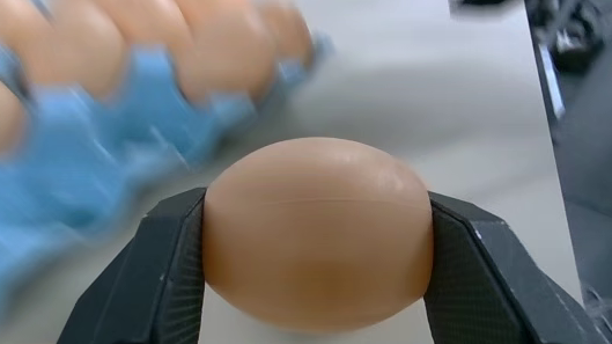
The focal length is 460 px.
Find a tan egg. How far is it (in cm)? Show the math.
Position in the image: (314, 231)
Endpoints: (203, 235), (433, 235)
Apparent size = 433 - 203 = 230 px
Real size ≈ 4.5 cm
Depth = focal length · real size / apparent size = 460 · 4.5 / 230 = 9.0 cm
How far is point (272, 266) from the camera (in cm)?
8.4
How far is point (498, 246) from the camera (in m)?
0.071
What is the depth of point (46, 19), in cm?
20.0
